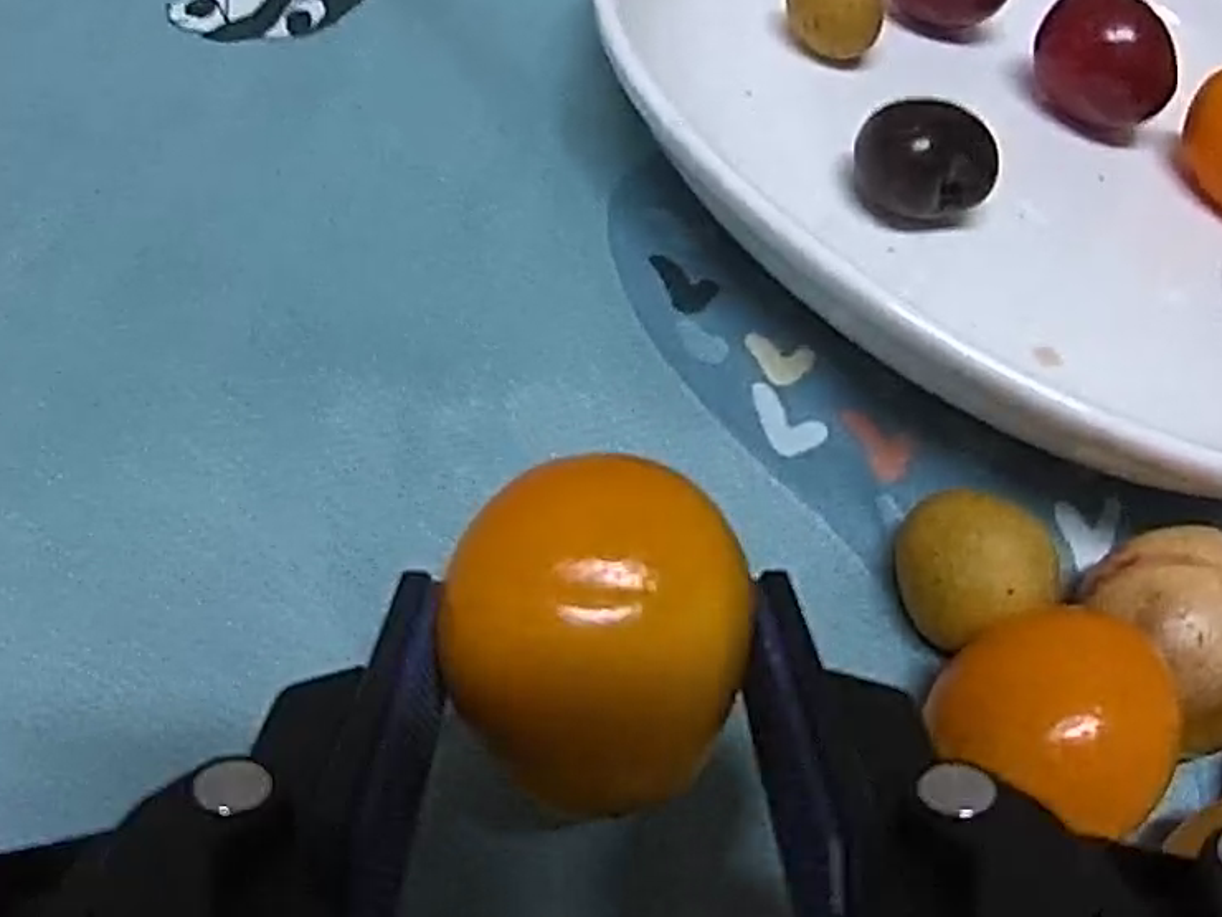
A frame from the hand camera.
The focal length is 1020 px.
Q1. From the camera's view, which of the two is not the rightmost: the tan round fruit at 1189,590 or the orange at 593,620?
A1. The orange.

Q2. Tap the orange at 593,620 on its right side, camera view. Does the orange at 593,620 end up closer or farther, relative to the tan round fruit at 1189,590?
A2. Farther.

